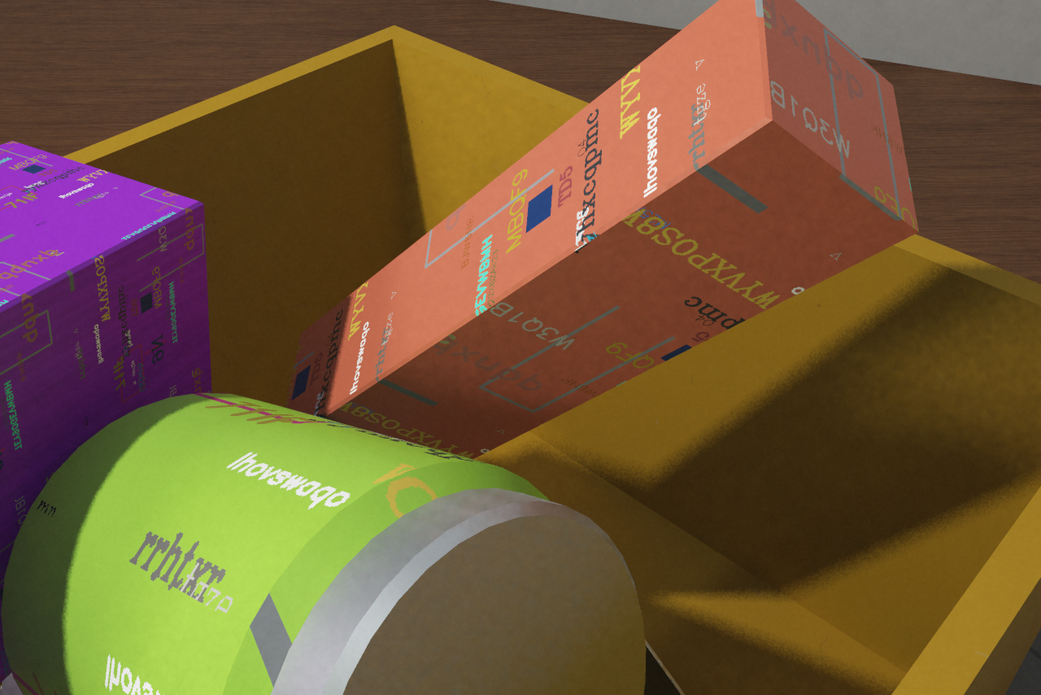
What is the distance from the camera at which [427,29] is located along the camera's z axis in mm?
2919

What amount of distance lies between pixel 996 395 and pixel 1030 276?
191.4 cm

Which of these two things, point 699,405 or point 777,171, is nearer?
point 777,171

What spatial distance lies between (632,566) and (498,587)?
25.2 cm

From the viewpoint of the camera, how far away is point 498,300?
224mm

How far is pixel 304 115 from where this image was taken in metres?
0.391

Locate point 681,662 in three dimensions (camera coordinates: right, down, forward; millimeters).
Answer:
(59, 116, 382)

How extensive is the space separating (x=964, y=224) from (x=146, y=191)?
2.157m

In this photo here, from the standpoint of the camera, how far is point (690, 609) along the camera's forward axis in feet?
1.311

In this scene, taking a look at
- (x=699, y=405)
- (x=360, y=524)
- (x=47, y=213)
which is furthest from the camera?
(x=699, y=405)

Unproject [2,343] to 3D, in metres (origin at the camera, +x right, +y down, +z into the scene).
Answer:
(-0.103, -0.001, 0.205)

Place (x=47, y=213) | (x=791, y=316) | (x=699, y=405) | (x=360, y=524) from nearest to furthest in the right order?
(x=360, y=524)
(x=47, y=213)
(x=791, y=316)
(x=699, y=405)

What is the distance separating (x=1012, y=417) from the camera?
0.296 metres

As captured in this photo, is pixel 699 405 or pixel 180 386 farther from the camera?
pixel 699 405

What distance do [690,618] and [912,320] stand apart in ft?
0.506

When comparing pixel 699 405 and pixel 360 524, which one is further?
pixel 699 405

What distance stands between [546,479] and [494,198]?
0.229 meters

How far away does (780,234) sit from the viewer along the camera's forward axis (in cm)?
19.8

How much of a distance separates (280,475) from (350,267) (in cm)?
26.5

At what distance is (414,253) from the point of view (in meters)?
0.268

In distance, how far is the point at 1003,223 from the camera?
7.042 ft

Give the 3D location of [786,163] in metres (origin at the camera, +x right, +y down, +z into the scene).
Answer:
(0.047, -0.032, 0.182)

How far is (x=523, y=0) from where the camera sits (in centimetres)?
304.5
